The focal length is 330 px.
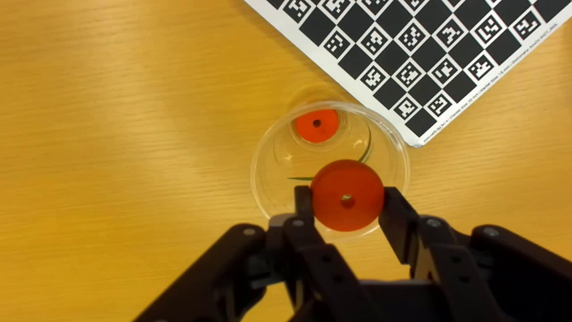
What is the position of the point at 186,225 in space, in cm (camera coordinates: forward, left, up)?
(35.7, 11.0, -6.8)

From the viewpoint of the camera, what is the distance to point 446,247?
0.103 m

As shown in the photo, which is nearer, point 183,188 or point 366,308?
point 366,308

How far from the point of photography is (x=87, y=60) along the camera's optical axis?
0.279m

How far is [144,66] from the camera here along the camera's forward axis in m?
0.280

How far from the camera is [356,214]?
163 mm

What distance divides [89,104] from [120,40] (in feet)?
0.229

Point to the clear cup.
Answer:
(337, 148)

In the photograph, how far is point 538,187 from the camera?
0.316 meters

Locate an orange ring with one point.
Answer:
(342,185)

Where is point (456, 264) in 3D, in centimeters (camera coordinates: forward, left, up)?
(9.5, -4.9, -2.9)

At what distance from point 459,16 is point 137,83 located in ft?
0.867

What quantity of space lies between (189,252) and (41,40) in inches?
9.70

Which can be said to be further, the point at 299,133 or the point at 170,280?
the point at 170,280

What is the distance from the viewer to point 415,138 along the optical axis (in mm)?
291

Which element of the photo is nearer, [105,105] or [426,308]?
[426,308]

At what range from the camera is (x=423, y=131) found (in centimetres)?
28.7

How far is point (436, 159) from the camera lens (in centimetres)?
30.7

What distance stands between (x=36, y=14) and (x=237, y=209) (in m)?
0.239
